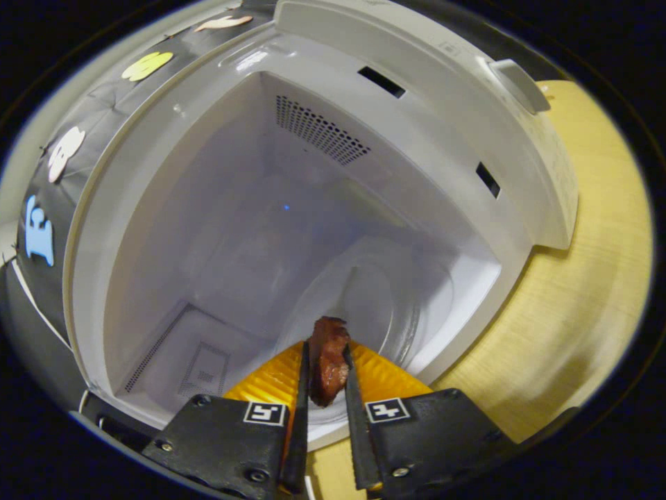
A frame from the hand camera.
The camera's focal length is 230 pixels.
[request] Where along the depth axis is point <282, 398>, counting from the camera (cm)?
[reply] Estimated at 7.1 centimetres.
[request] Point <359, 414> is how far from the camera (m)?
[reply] The camera is 0.060 metres from point <359, 414>.
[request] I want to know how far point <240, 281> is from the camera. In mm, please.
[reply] The depth is 353 millimetres.
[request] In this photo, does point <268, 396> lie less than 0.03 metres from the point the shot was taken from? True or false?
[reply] false
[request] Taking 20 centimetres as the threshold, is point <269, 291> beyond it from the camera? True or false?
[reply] true
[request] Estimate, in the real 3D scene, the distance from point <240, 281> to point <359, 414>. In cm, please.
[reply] ~33.8 centimetres
